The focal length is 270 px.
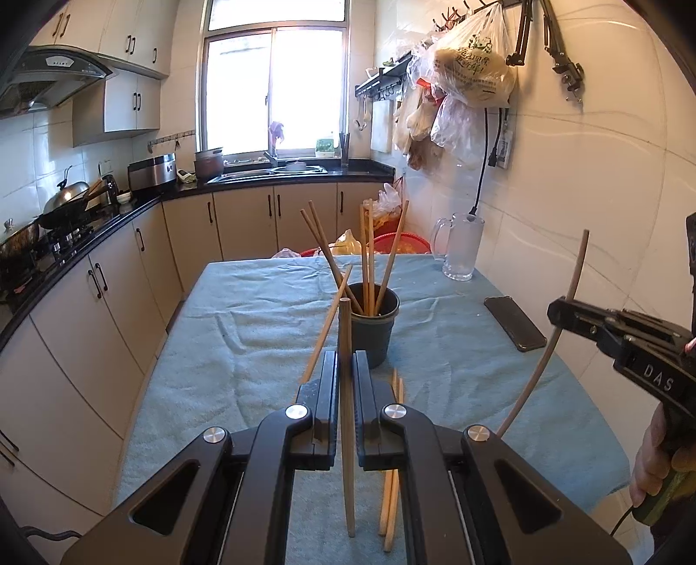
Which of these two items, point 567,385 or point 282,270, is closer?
point 567,385

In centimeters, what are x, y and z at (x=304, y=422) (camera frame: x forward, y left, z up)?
(7.0, 1.2, -3.8)

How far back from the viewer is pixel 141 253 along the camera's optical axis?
107.5 cm

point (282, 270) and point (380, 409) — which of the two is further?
point (282, 270)

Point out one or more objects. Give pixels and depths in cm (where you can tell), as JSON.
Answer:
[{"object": "dark grey cup", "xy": [373, 330], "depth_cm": 32.9}, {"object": "black phone", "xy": [516, 323], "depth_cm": 45.5}, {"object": "glass mug", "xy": [463, 248]}]

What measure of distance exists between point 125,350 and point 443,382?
1.267 m

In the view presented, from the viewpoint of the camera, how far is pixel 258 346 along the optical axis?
398 millimetres

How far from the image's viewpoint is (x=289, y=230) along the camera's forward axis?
5.094 ft

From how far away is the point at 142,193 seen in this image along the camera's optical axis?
1.205m

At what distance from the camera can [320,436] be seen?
0.220 ft

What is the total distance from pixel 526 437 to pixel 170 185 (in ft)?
6.366

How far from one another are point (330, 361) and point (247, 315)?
1.274 feet

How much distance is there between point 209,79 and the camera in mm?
1391

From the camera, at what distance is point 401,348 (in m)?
0.411

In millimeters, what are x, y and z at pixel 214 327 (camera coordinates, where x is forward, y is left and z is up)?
(424, 229, -65)

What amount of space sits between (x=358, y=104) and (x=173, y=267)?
1.728 metres

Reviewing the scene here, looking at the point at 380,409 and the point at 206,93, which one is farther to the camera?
the point at 206,93

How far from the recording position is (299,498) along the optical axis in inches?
8.22
